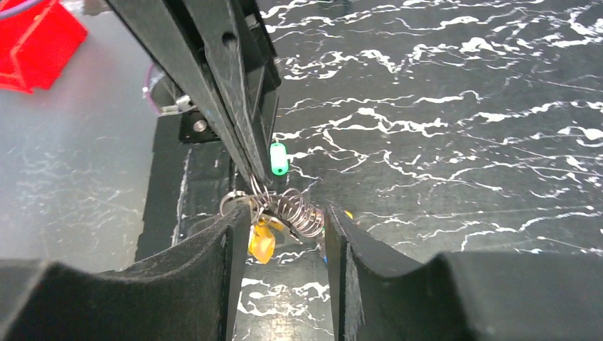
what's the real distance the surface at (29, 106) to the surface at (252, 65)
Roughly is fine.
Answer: 0.58 meters
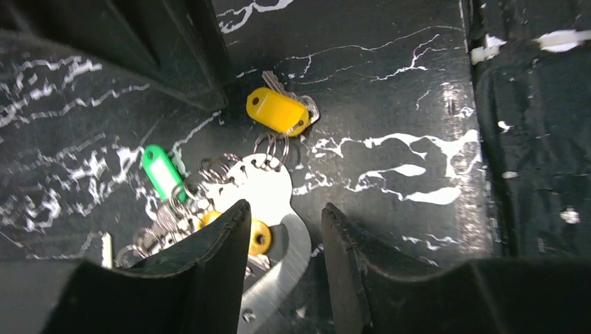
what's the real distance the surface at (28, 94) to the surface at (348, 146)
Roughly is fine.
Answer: 0.32 meters
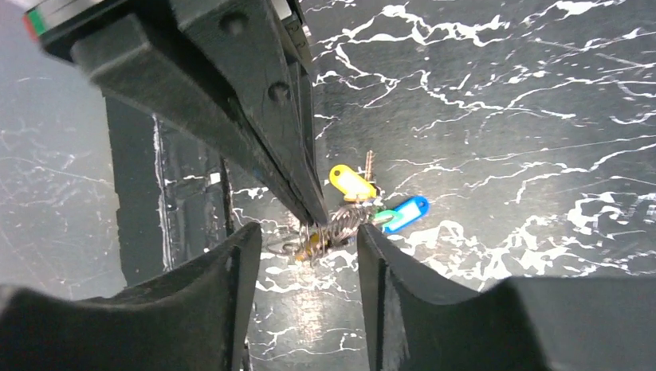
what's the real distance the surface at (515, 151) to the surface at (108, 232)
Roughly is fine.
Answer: 0.41 meters
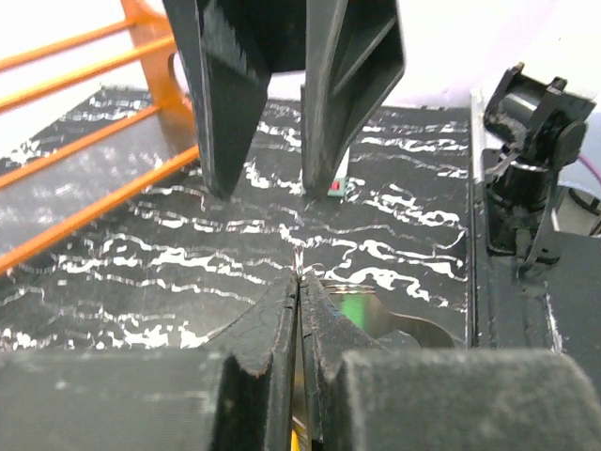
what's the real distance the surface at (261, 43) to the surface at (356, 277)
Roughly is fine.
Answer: 0.27 meters
